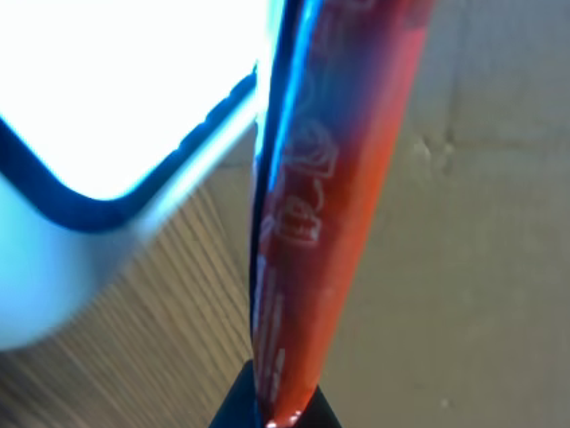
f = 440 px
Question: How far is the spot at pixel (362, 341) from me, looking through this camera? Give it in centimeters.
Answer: 27.8

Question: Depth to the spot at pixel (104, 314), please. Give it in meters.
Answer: 0.160

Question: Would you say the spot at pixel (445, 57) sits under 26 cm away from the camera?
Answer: yes

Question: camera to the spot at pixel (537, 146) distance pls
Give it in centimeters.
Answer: 17.8

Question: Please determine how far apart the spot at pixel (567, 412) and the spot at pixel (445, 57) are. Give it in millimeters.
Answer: 228

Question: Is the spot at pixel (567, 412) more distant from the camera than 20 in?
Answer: no

